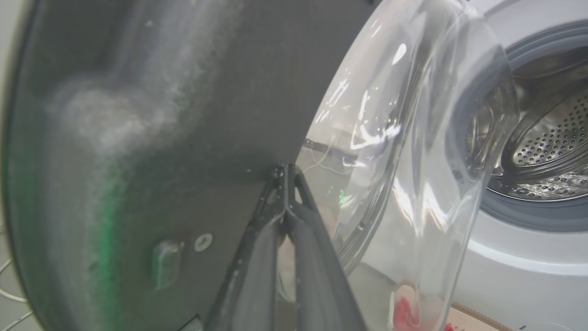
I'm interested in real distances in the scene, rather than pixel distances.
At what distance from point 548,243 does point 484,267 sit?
118 millimetres

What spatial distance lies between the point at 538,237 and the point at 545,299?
139 millimetres

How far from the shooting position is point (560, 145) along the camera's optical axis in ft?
2.12

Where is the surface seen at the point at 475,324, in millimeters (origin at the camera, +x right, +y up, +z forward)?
(353, -311, 471)

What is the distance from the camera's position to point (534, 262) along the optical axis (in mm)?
457

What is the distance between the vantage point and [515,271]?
18.41 inches

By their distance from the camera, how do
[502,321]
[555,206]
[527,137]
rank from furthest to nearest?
1. [527,137]
2. [502,321]
3. [555,206]

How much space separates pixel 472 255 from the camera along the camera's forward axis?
497mm

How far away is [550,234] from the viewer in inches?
16.89

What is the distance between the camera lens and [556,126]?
63.7 centimetres

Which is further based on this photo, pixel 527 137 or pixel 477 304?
pixel 527 137

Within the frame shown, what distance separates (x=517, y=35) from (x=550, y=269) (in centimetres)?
42.4

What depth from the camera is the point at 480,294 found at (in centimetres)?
52.8

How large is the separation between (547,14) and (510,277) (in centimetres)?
46.7

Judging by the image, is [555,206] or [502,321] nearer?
[555,206]

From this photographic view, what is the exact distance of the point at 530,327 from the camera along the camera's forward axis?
50.4cm

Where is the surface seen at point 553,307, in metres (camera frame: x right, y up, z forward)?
(0.510, -0.280, 0.460)
